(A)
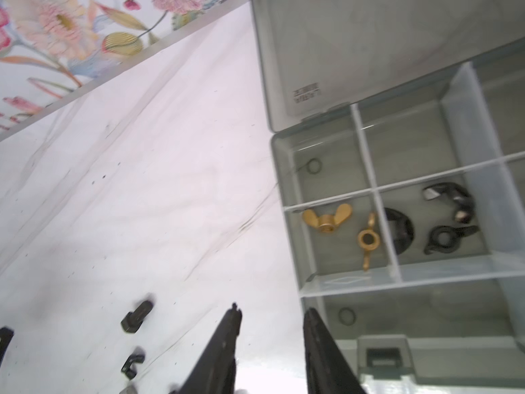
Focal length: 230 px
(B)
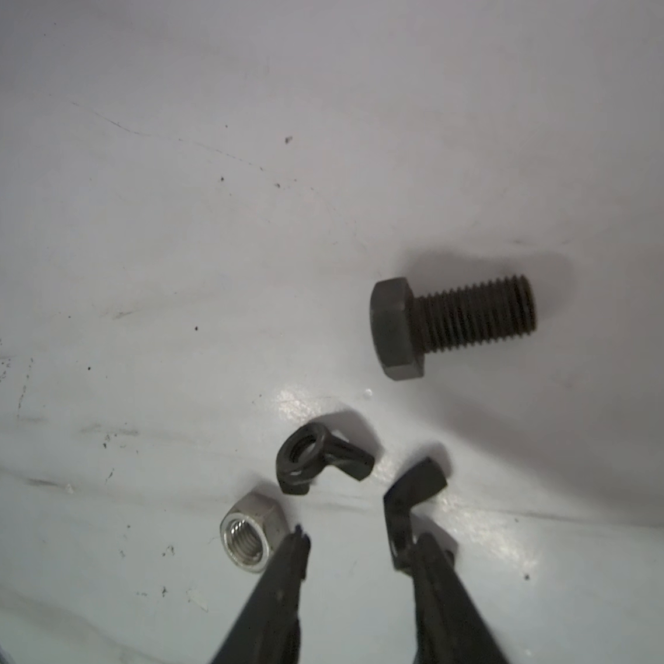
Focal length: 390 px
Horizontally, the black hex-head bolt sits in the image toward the right.
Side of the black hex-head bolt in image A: left.
